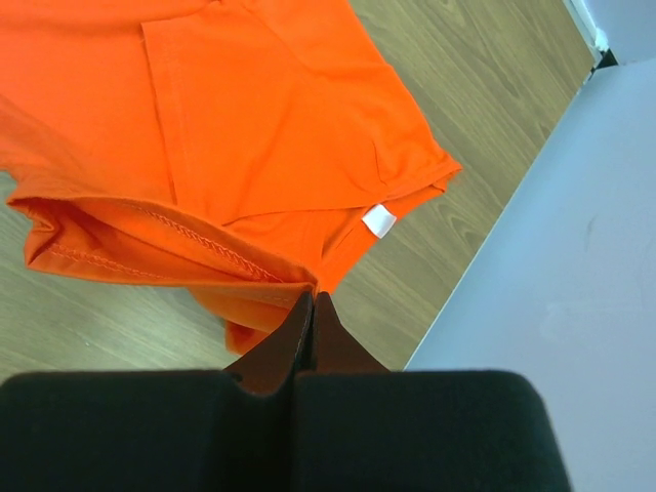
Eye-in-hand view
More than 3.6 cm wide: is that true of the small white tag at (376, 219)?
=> no
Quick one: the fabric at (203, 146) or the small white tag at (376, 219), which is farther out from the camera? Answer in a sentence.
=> The small white tag is the farther one.
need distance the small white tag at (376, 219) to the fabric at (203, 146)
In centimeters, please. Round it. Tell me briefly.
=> Estimated: 17 cm.
